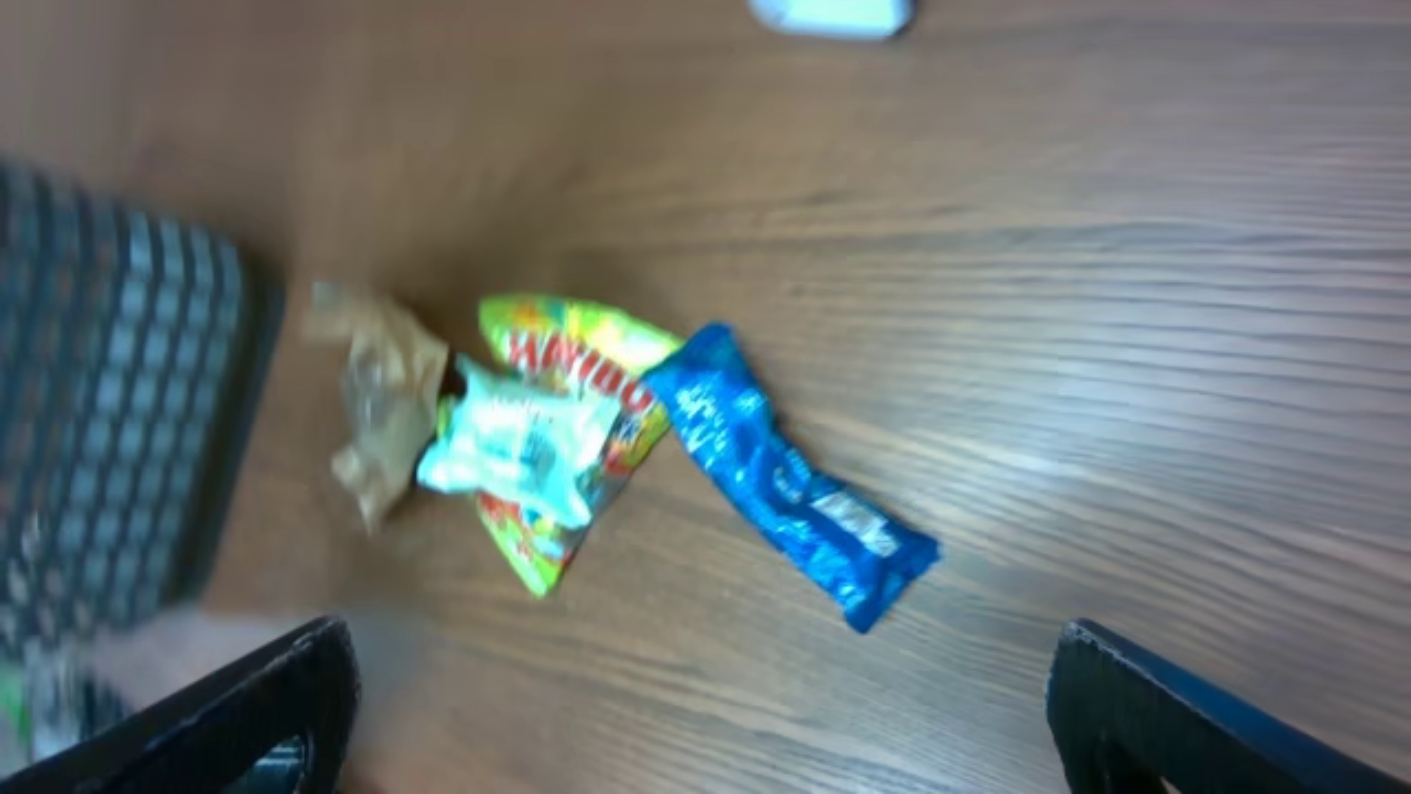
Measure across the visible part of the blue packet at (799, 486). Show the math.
True size ≈ 17.4 cm
Edge pixels: (672, 356), (901, 592)
Size in pixels = √((901 - 672)² + (592 - 356)²) = 329 px
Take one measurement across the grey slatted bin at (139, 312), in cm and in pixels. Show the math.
True size ≈ 33.5 cm
Edge pixels: (141, 212), (141, 620)
Size in pixels = 620 - 212 = 408 px
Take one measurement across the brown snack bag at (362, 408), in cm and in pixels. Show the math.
True size ≈ 13.7 cm
Edge pixels: (347, 488), (384, 297)
Size in pixels = √((384 - 347)² + (488 - 297)²) = 195 px
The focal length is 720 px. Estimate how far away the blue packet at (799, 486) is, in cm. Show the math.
Distance from the camera = focal length · true size / size in pixels = 720 · 17.4 / 329 = 38.1 cm
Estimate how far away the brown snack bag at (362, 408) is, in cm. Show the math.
Distance from the camera = focal length · true size / size in pixels = 720 · 13.7 / 195 = 50.6 cm
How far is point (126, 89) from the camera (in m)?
0.817
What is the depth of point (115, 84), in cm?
82.9
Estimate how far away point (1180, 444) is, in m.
0.321
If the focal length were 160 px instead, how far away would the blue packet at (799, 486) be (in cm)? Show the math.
Distance from the camera = focal length · true size / size in pixels = 160 · 17.4 / 329 = 8.5 cm
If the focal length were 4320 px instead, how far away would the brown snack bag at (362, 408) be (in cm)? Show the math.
Distance from the camera = focal length · true size / size in pixels = 4320 · 13.7 / 195 = 303.5 cm
